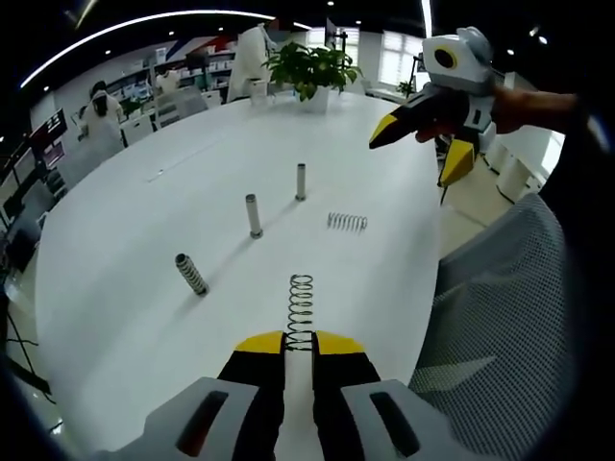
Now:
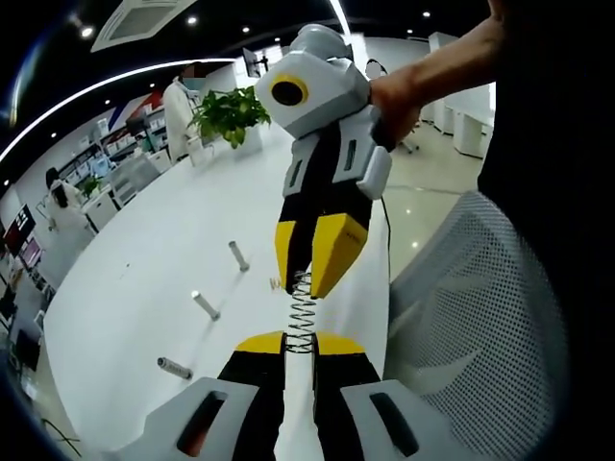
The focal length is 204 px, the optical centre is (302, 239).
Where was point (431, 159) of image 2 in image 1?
[474, 188]
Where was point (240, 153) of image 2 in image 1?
[304, 108]
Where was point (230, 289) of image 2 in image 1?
[279, 214]
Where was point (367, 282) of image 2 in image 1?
[420, 251]
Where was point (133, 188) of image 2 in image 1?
[177, 117]
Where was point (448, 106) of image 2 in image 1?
[504, 144]
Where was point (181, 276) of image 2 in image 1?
[223, 190]
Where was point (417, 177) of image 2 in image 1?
[454, 197]
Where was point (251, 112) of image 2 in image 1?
[328, 73]
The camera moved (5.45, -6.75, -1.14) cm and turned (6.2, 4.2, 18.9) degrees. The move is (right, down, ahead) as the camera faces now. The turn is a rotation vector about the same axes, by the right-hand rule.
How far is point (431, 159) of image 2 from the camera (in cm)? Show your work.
In image 1: (474, 188)
Lens distortion: too large to triangulate
Depth by eye ≈ 235.8 cm
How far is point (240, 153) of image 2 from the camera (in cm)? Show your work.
In image 1: (304, 108)
Lens distortion: too large to triangulate
Depth by eye ≈ 79.1 cm
